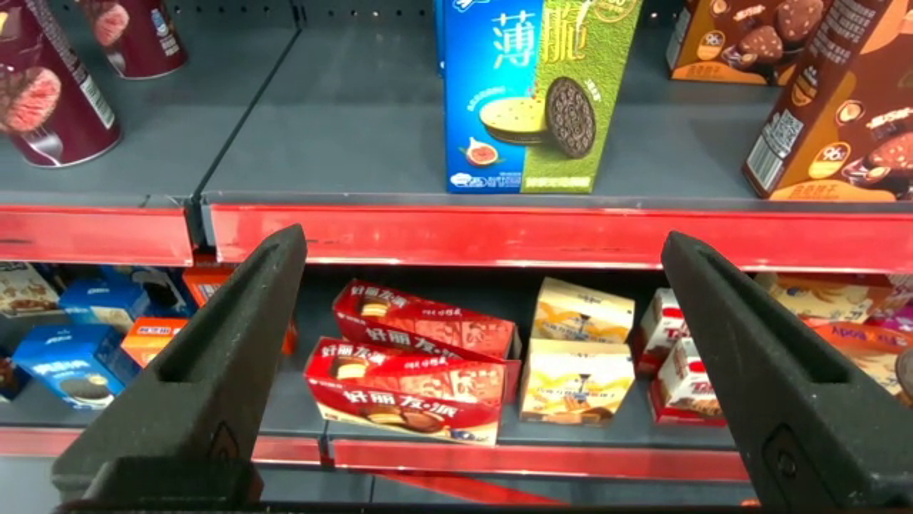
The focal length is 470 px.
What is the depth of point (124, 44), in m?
0.400
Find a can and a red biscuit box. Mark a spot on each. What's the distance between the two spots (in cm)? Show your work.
Can: at (59, 122), depth ≈ 31.7 cm
Red biscuit box: at (385, 387), depth ≈ 54.0 cm
Offset across the image ≈ 30.9 cm
Depth offset = 54.0 - 31.7 = 22.3 cm
Distance = √(offset across the image² + depth offset²) = √(30.9² + 22.3²) = 38.1 cm
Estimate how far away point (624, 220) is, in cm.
30.4
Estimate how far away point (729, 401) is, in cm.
9.3
